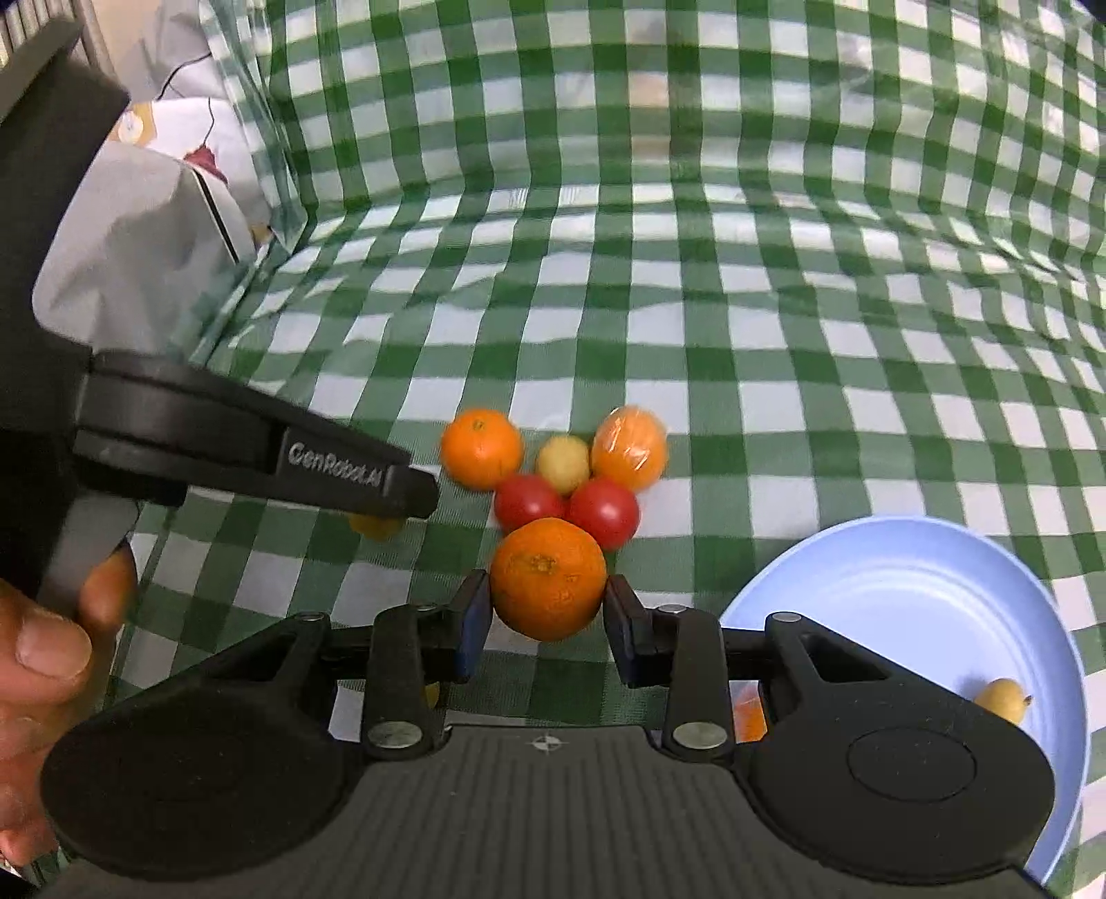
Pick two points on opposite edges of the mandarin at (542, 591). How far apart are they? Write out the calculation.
Physical span ~ 3.4 cm
Edge pixels: (527, 637), (566, 521)
Span in the image = sqrt((566 - 527)**2 + (637 - 521)**2) = 122 px
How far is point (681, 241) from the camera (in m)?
0.34
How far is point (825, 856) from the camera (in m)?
0.03
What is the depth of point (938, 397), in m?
0.24
